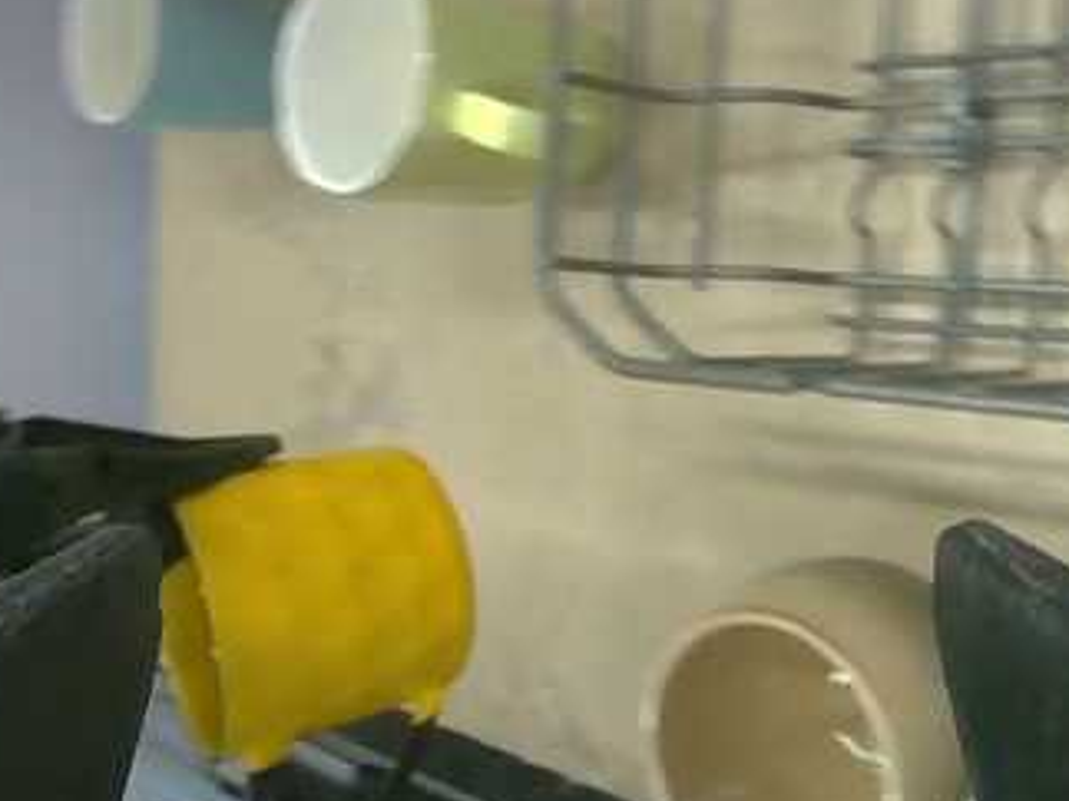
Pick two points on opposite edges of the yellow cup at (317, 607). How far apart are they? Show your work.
True span: about 8.0 cm
Edge pixels: (273, 466), (352, 718)
Apparent span = sqrt((352 - 273)^2 + (718 - 466)^2) = 264 px
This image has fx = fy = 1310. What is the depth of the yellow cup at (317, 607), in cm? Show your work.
Distance from the camera = focal length * true span / apparent span = 1310 * 8.0 / 264 = 39.7 cm
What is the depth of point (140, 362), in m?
0.808
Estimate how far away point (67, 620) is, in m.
0.122
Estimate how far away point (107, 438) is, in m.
0.381
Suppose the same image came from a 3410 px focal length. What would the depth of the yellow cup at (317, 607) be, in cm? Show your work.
Distance from the camera = focal length * true span / apparent span = 3410 * 8.0 / 264 = 103.3 cm
